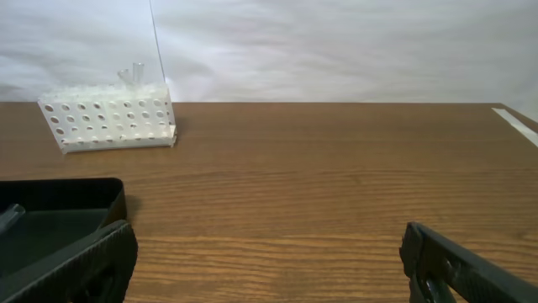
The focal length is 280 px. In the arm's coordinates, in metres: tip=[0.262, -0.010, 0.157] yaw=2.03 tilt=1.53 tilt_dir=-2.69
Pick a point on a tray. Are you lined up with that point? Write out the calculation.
Tray: at (62, 209)
Where the gripper would land if lowered vertically: below the picture
Gap right in the picture ≈ -0.256 m
Gap up in the picture ≈ 0.180 m
Picture right, in the arm's axes = (cos(yaw), sin(yaw)) = (cos(2.03), sin(2.03)) = (-0.443, 0.896)
Picture up, in the arm's axes = (-sin(yaw), cos(yaw)) = (-0.896, -0.443)
Move = gap right · picture right + gap up · picture up = -0.256 · (-0.443, 0.896) + 0.180 · (-0.896, -0.443) = (-0.048, -0.309) m
Goal = tip + move = (0.262, -0.010) + (-0.048, -0.309) = (0.214, -0.319) m
Length of the move = √((-0.048)² + (-0.309)²) = 0.313 m
Lined up (within 0.02 m)? 0.313 ≥ 0.02, so no
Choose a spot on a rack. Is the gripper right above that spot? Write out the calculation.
Rack: at (110, 118)
Where the gripper would land if lowered vertically: below the picture
Gap right in the picture ≈ -0.255 m
Gap up in the picture ≈ 0.330 m
Picture right, in the arm's axes = (cos(yaw), sin(yaw)) = (cos(2.03), sin(2.03)) = (-0.443, 0.896)
Picture up, in the arm's axes = (-sin(yaw), cos(yaw)) = (-0.896, -0.443)
Move = gap right · picture right + gap up · picture up = -0.255 · (-0.443, 0.896) + 0.330 · (-0.896, -0.443) = (-0.183, -0.375) m
Goal = tip + move = (0.262, -0.010) + (-0.183, -0.375) = (0.079, -0.385) m
Length of the move = √((-0.183)² + (-0.375)²) = 0.417 m
Lined up (within 0.02 m)? 0.417 ≥ 0.02, so no
